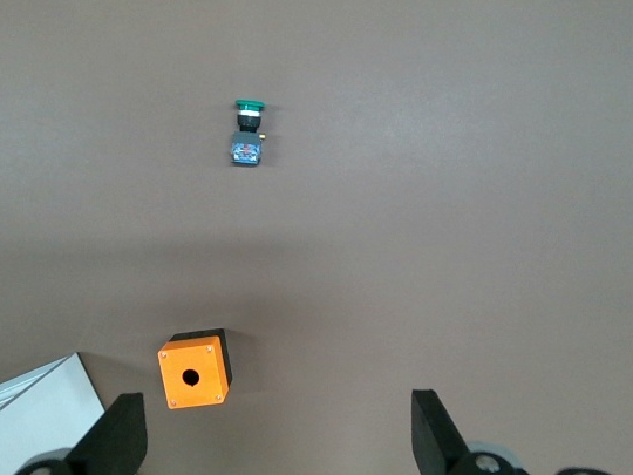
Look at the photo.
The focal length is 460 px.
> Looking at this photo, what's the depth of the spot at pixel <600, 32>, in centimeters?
The spot at pixel <600, 32> sits about 56.2 centimeters away.
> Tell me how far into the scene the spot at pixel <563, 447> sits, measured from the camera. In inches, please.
Its depth is about 25.4 inches.
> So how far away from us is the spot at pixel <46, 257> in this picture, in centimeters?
The camera is 60.9 centimeters from the spot at pixel <46, 257>.
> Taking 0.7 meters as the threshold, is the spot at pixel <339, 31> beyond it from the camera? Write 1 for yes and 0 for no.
0
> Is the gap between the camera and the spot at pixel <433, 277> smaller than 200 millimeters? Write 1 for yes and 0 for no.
0
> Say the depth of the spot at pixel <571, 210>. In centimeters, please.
Maybe 59.6 centimeters.
